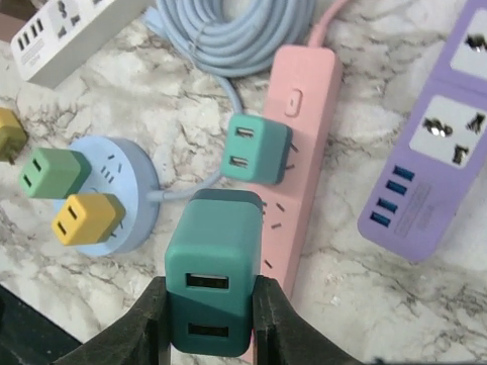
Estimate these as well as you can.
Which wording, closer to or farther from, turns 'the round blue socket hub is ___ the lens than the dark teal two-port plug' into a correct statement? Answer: Farther from
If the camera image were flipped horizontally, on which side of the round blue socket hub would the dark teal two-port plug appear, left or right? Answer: Left
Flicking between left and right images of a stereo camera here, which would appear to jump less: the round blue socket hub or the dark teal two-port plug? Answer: The round blue socket hub
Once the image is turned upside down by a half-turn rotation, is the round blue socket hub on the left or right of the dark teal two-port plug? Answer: Right
